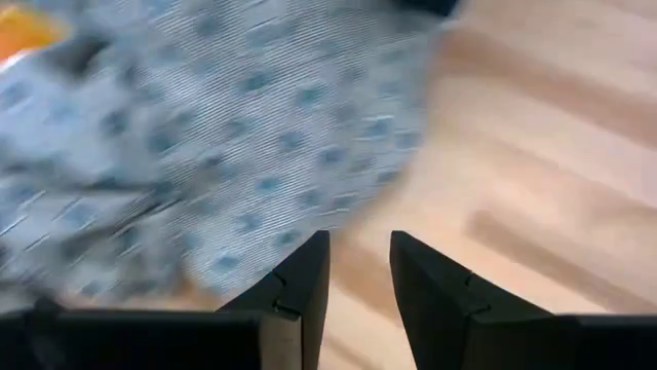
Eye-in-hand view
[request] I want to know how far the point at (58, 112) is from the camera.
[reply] 18.2 centimeters.
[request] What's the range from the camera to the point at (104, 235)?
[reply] 21.4 centimeters.
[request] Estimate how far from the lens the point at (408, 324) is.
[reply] 9.0 centimeters.
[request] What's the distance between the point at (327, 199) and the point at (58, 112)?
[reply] 15.9 centimeters.
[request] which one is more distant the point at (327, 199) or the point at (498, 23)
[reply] The point at (498, 23).
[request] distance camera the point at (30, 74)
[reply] 19.3 centimeters.
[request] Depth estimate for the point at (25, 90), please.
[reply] 19.0 centimeters.
